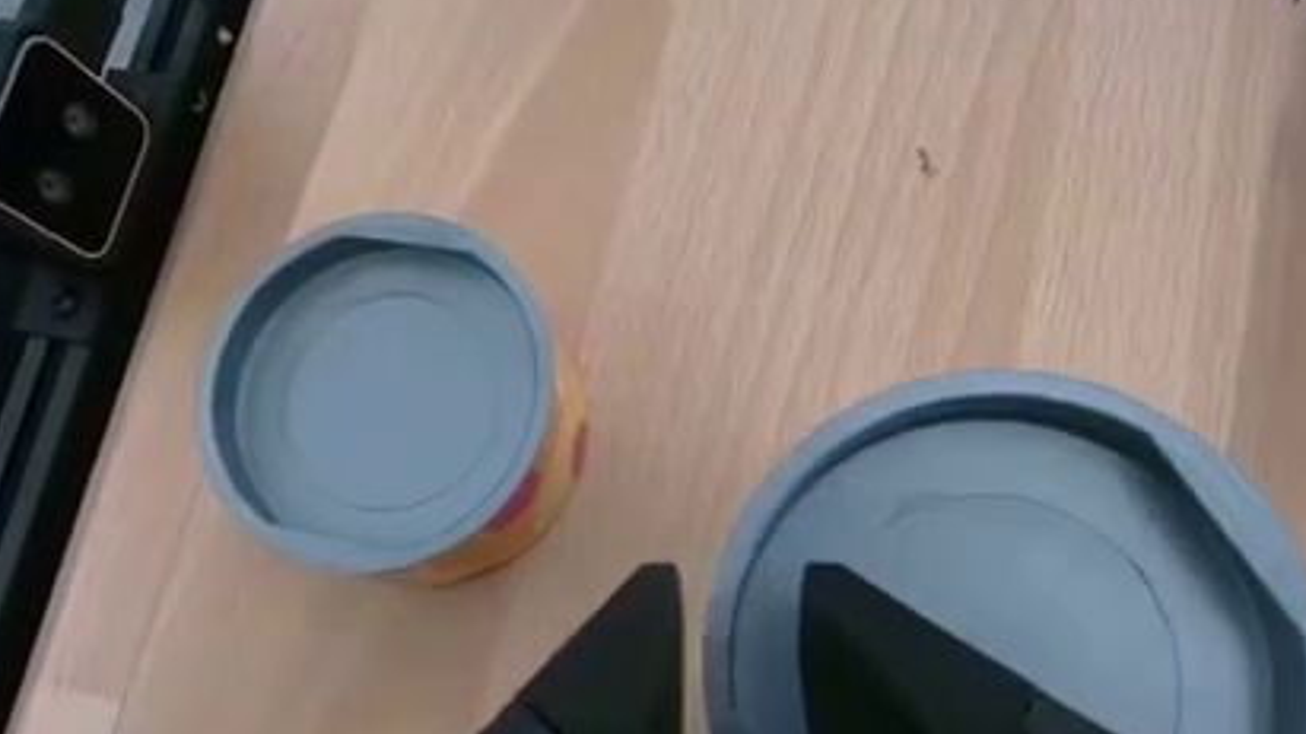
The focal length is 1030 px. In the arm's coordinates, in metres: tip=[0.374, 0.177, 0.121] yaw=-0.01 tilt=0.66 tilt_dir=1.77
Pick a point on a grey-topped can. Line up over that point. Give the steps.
Grey-topped can: at (1015, 637)
Spot straight below the gripper: (759, 621)
Offset right in the image ≈ 0.027 m
Offset up in the image ≈ -0.002 m
Image right, in the arm's axes = (cos(yaw), sin(yaw)) = (cos(-0.01), sin(-0.01)) = (1.000, -0.010)
Image up, in the arm's axes = (-sin(yaw), cos(yaw)) = (0.010, 1.000)
Move = offset right × image right + offset up × image up = 0.027 × (1.000, -0.010) + (-0.002) × (0.010, 1.000) = (0.027, -0.002) m
Goal = tip + move = (0.374, 0.177) + (0.027, -0.002) = (0.401, 0.175) m
Length of the move = √(0.027² + (-0.002)²) = 0.027 m
Lined up already (within 0.02 m)? 0.027 ≥ 0.02, so no
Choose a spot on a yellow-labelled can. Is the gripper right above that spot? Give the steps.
Yellow-labelled can: at (392, 398)
Spot straight below the gripper: (759, 621)
Offset right in the image ≈ -0.068 m
Offset up in the image ≈ 0.046 m
Image right, in the arm's axes = (cos(yaw), sin(yaw)) = (cos(-0.01), sin(-0.01)) = (1.000, -0.010)
Image up, in the arm's axes = (-sin(yaw), cos(yaw)) = (0.010, 1.000)
Move = offset right × image right + offset up × image up = -0.068 × (1.000, -0.010) + 0.046 × (0.010, 1.000) = (-0.068, 0.047) m
Goal = tip + move = (0.374, 0.177) + (-0.068, 0.047) = (0.306, 0.224) m
Length of the move = √((-0.068)² + 0.047²) = 0.083 m
Lined up (within 0.02 m)? 0.083 ≥ 0.02, so no
